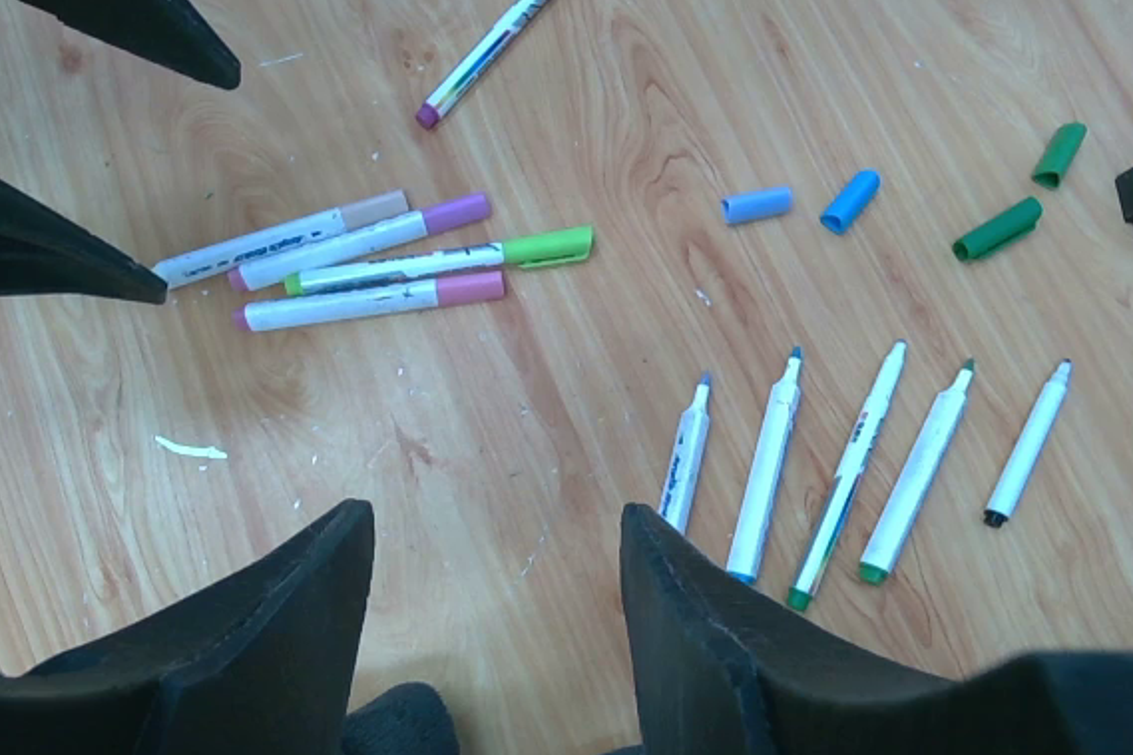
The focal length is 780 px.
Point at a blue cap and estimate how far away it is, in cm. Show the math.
Location: (845, 208)
Edges: (828, 228), (877, 173)
Size in pixels = sqrt((877 - 828)^2 + (228 - 173)^2) = 74 px
Physical size ≈ 3.3 cm
Depth = focal length * physical size / size in pixels = 780 * 3.3 / 74 = 34.8 cm
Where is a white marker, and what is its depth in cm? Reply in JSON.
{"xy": [1036, 431], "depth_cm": 33.8}
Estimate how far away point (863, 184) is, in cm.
35.7
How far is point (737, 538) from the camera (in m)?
0.33
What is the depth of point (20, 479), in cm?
34.4
